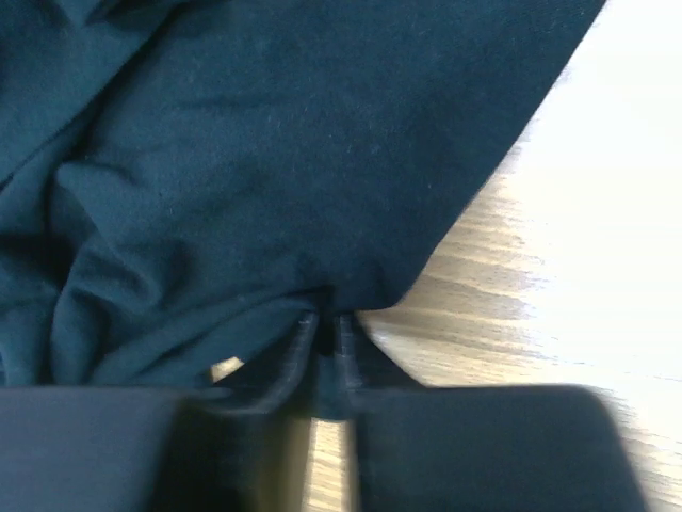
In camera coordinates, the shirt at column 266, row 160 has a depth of 14.0 centimetres.
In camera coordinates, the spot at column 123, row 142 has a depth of 15.4 centimetres.
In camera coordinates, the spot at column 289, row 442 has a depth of 6.3 centimetres.
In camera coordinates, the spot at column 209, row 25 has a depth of 13.3 centimetres.
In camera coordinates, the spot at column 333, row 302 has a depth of 15.0 centimetres.
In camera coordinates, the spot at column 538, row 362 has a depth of 14.4 centimetres.
